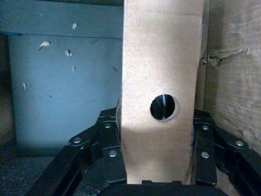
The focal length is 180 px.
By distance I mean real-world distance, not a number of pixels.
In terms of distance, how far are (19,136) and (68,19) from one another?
0.18 m

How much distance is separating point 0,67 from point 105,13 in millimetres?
154

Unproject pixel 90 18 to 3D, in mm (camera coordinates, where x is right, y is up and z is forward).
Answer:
(-50, 101, 229)

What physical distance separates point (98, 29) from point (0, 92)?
154 millimetres

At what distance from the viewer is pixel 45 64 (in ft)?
0.82

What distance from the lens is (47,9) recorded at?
0.22 meters

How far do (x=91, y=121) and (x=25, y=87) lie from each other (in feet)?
0.33

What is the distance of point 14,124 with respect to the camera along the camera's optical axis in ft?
0.88

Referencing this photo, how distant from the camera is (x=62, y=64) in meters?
0.25

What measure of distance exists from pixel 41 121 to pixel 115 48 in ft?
0.49

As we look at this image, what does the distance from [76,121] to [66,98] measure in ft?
0.12

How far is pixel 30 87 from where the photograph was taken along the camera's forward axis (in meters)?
0.26

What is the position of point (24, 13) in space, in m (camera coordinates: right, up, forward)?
(-0.127, 0.102, 0.223)

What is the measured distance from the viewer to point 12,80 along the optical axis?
0.25 m

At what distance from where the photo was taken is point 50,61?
250 mm

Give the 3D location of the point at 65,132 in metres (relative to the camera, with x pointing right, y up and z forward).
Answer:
(-0.095, -0.051, 0.270)

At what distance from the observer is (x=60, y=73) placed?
254 mm

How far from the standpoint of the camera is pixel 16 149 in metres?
0.27
